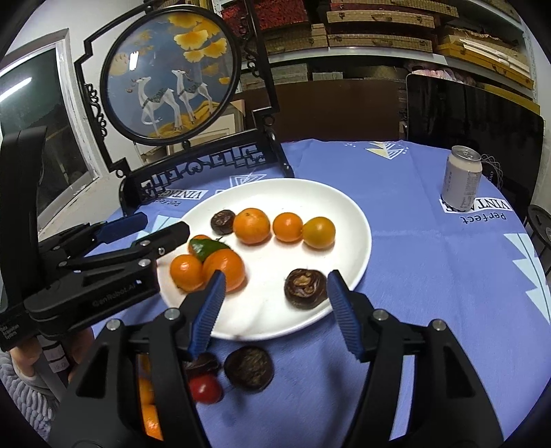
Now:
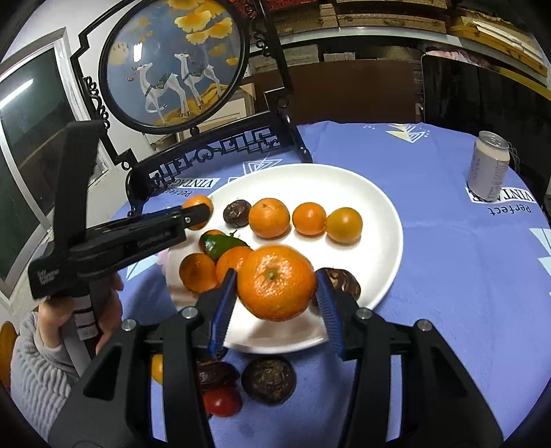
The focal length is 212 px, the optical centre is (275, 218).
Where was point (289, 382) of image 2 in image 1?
[267, 368]
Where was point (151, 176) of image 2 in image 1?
[142, 185]
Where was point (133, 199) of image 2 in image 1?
[125, 206]
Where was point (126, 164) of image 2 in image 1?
[120, 172]
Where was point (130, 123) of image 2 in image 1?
[126, 133]
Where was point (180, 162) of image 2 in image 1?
[171, 173]
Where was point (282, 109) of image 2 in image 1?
[268, 127]
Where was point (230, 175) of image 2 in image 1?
[218, 187]
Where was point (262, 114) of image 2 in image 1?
[249, 131]
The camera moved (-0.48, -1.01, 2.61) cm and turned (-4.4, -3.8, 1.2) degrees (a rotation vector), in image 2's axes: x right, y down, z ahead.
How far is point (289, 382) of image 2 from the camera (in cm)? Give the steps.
Same point in image 1: (267, 368)
Lens distortion: too large to triangulate
Depth ≈ 12.0 cm
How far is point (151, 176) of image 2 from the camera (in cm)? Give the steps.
Same point in image 1: (142, 185)
Lens distortion: too large to triangulate
Depth ≈ 40.2 cm
